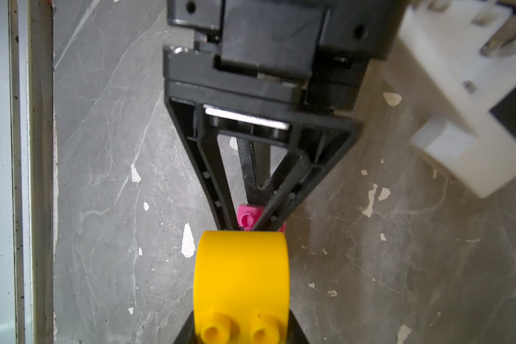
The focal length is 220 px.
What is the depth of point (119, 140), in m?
0.19
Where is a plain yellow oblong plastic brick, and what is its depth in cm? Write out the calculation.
Pixel: (242, 261)
Edges: (194, 307), (288, 309)
Size in the image = √((288 − 194)² + (309 − 307)²) = 94 px
Actual size ≈ 3.2 cm
Depth = focal length × actual size / size in the image = 220 × 3.2 / 94 = 7.5 cm
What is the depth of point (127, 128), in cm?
18.9
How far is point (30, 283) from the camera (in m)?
0.21
